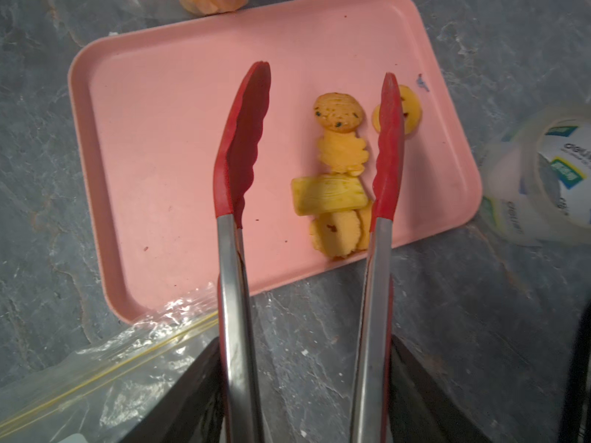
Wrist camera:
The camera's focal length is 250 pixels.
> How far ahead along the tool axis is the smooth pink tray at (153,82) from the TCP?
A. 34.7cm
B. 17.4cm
B. 17.4cm
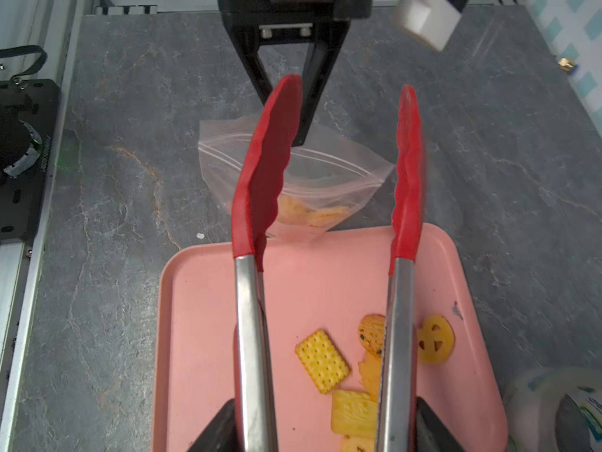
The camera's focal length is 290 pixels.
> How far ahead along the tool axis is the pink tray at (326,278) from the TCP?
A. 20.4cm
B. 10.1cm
A. 20.4cm
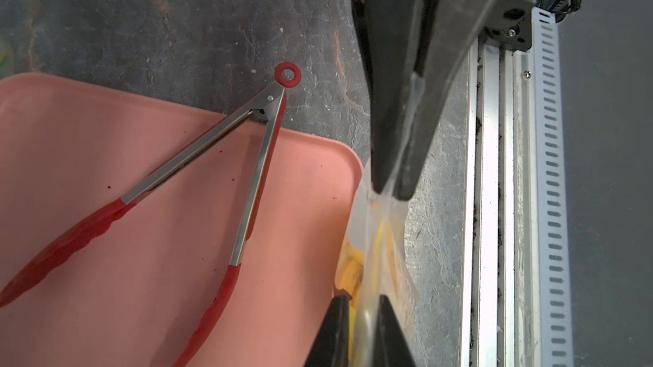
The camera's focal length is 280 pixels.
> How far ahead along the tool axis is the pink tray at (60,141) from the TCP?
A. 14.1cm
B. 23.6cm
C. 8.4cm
A. 14.1cm
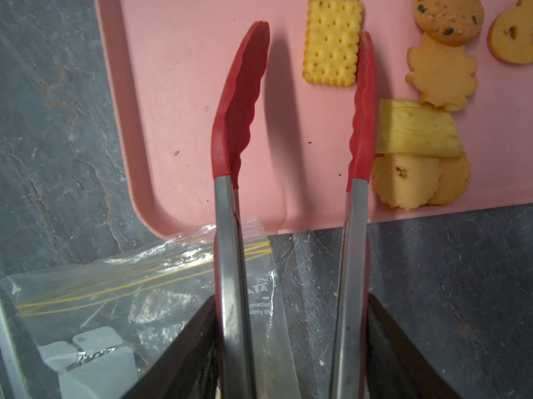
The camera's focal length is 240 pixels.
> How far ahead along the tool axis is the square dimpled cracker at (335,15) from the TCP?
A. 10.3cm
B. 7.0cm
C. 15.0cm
A. 10.3cm
